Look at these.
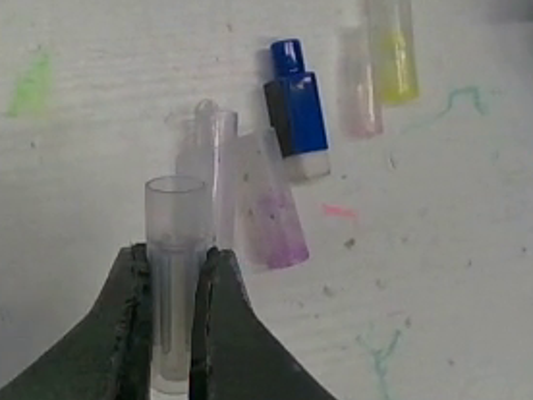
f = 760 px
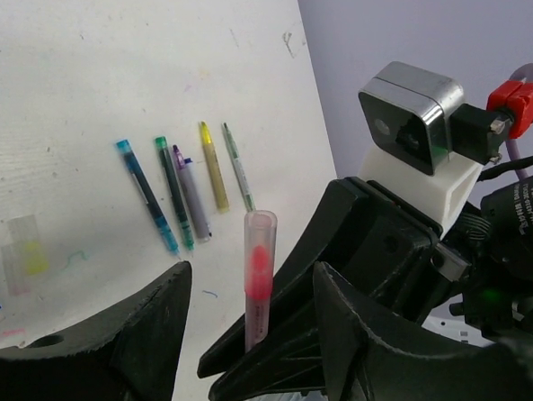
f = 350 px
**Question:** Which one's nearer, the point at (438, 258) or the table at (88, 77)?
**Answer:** The point at (438, 258) is nearer the lens.

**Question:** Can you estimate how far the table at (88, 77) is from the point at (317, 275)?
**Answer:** Close to 0.265m.

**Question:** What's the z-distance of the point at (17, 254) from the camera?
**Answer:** About 0.232m.

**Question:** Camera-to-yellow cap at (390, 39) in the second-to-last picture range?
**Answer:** Around 0.228m.

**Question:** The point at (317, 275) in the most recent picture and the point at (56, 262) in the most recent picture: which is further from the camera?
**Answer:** That's the point at (56, 262) in the most recent picture.

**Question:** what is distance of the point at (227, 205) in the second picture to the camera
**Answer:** The camera is 0.409m from the point at (227, 205) in the second picture.

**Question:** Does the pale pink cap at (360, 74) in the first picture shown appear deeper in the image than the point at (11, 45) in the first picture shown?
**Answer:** yes

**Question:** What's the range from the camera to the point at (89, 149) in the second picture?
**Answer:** The point at (89, 149) in the second picture sits about 0.285m away.

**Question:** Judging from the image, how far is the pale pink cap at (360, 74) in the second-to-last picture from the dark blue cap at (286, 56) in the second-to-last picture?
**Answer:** Roughly 0.026m.

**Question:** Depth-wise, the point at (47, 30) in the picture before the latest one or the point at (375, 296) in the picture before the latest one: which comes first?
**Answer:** The point at (47, 30) in the picture before the latest one is the nearer one.

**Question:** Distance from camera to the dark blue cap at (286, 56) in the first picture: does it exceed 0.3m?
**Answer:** no

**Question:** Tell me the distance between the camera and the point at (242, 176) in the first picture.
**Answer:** Approximately 0.211m.

